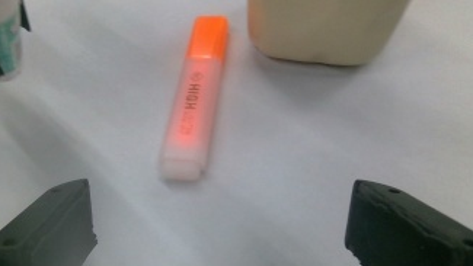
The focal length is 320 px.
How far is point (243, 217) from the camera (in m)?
0.16
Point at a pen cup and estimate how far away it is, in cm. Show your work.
Position in the image: (328, 32)
Edge pixels: (249, 32), (392, 32)
Apparent size = 392 - 249 = 143 px
Actual size: about 7.5 cm
Distance = focal length * actual size / apparent size = 320 * 7.5 / 143 = 16.8 cm
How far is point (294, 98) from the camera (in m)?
0.19
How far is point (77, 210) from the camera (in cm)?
8.6
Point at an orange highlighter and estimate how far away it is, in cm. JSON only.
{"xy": [185, 148], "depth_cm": 16.6}
